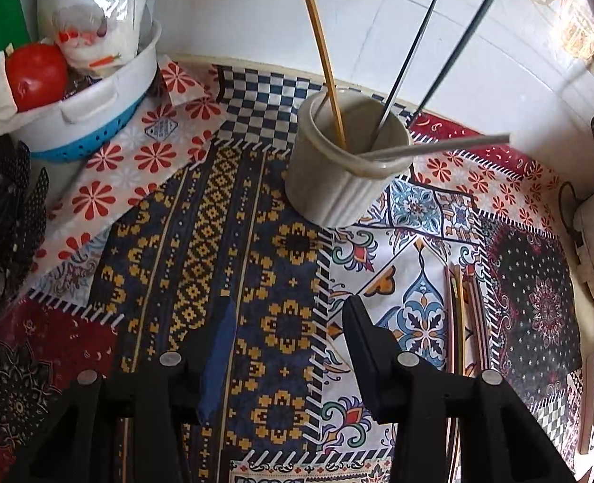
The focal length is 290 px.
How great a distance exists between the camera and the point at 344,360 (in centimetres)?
21.8

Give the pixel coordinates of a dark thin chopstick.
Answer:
[412,58]

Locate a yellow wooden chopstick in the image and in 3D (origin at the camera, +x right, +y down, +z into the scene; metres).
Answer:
(322, 49), at (0.020, -0.143, 0.183)

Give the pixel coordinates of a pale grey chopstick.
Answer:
(446, 146)

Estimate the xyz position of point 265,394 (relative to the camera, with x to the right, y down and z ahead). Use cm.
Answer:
(-2.2, 11.3, 19.4)

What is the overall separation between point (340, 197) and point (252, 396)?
164 millimetres

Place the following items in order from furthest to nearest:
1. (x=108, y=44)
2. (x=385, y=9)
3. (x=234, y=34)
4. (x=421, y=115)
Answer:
(x=421, y=115)
(x=234, y=34)
(x=385, y=9)
(x=108, y=44)

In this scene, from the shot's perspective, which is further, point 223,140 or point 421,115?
point 421,115

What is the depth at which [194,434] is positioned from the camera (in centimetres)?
16.8

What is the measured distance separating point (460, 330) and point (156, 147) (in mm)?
353

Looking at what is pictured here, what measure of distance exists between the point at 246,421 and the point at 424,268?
8.33 inches

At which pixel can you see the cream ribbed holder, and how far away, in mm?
(337, 181), 202 mm

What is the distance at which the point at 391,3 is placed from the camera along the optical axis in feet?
0.698

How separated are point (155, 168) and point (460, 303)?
12.93 inches

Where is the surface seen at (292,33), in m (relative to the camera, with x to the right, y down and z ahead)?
(-0.003, -0.227, 0.260)

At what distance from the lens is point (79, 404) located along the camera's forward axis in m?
0.051

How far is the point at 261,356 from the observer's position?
0.676ft

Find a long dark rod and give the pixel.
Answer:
[465, 39]

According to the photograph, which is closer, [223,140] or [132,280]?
[132,280]

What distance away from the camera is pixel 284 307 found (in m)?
0.227

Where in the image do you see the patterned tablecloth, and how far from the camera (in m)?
(204, 233), 0.239 m

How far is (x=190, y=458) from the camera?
0.159 m

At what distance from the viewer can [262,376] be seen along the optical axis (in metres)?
0.200
